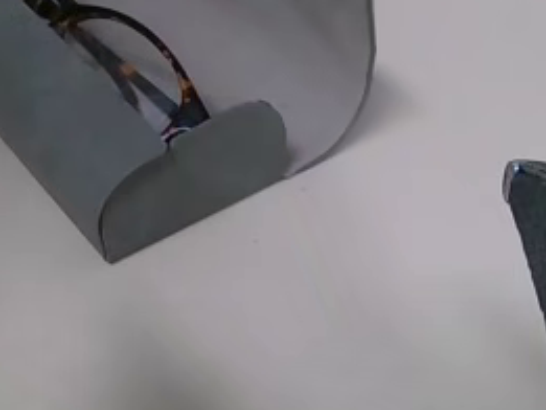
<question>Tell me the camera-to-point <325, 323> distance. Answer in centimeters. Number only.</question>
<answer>19.2</answer>
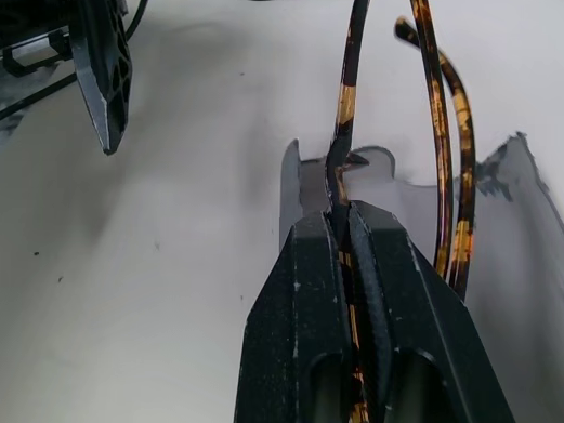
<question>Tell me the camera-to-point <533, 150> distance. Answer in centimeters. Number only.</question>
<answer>23.0</answer>
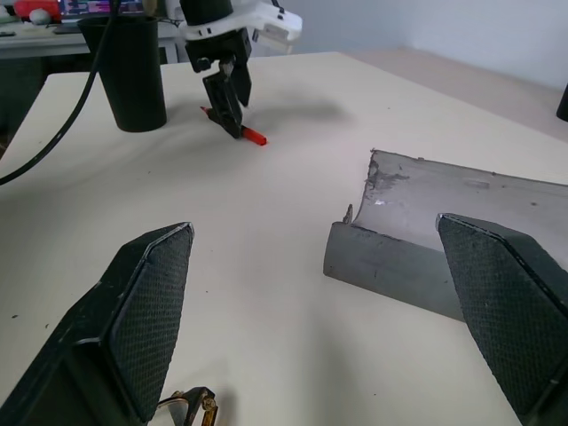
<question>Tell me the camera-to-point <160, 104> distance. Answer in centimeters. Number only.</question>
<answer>41.3</answer>
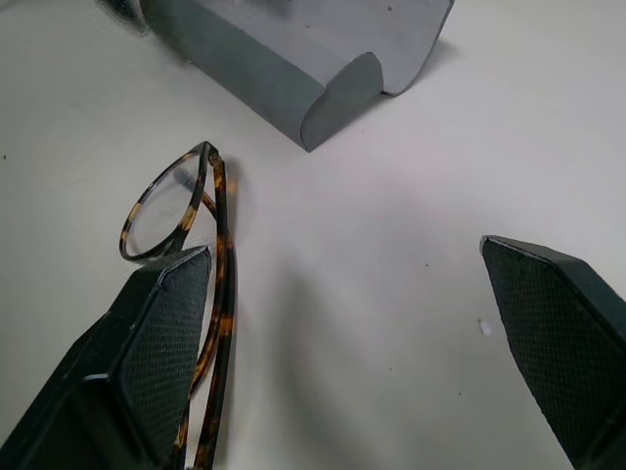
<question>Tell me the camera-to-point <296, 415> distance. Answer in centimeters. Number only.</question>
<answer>12.5</answer>
